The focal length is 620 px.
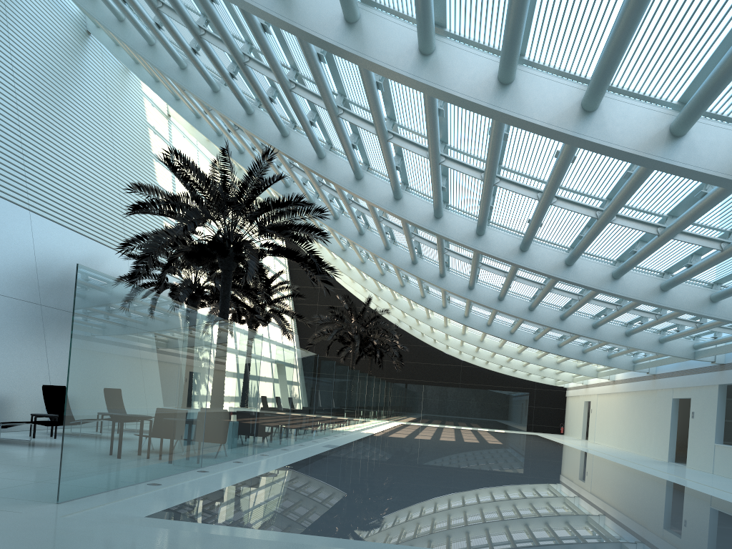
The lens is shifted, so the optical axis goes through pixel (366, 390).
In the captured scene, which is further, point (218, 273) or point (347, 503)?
point (218, 273)

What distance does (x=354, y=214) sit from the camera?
17.5 metres

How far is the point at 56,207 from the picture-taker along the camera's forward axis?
1771cm

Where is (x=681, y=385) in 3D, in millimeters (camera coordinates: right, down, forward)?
(10708, -164, 21146)

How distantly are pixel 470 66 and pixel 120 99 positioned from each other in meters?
19.9

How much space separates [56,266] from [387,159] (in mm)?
10941

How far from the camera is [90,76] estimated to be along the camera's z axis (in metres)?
20.7

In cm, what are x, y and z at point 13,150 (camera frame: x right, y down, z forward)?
(-914, -623, 1619)

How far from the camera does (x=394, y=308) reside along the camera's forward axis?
3764 centimetres

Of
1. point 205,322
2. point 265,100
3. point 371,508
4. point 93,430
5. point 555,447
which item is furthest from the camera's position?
point 555,447

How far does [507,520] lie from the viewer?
8.18 meters

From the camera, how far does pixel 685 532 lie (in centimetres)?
829

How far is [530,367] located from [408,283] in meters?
14.0

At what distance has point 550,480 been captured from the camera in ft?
44.0

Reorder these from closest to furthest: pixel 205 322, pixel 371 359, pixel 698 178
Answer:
pixel 698 178 < pixel 205 322 < pixel 371 359

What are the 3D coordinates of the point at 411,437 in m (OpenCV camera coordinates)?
(1.90, 1.96, 26.14)

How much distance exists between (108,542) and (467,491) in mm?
6662

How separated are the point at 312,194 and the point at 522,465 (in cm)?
1059

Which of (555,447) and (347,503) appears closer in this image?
(347,503)

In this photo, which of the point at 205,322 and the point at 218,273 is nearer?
the point at 205,322

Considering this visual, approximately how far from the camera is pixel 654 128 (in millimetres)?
6637

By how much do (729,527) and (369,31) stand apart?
323 inches

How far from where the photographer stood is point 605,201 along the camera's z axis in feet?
32.2
